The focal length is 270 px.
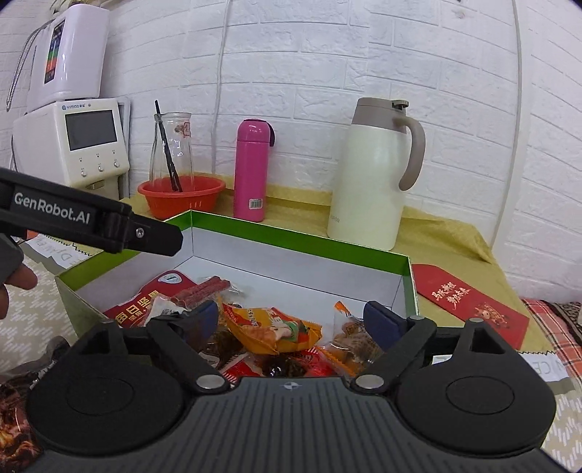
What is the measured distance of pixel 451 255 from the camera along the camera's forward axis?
18.33 inches

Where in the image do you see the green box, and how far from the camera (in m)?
[298, 238], 0.307 m

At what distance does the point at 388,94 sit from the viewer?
0.461m

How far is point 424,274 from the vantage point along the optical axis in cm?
38.0

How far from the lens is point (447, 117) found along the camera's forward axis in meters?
0.442

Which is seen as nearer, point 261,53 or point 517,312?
point 517,312

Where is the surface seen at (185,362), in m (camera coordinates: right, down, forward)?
(-0.029, 0.034, 0.064)

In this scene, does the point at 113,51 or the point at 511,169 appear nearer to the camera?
the point at 511,169

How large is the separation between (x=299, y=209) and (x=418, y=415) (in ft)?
1.793

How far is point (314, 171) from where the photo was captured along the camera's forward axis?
556 millimetres

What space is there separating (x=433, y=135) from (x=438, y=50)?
189mm

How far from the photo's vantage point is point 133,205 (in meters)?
0.555

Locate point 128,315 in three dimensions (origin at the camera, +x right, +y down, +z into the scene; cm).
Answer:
(-15.0, 7.2, 20.8)

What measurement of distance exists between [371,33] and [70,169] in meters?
0.722

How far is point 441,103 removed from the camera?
1.431 ft

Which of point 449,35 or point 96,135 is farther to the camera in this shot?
point 96,135

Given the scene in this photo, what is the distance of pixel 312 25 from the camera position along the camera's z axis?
1.450ft

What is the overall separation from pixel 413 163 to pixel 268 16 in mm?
452
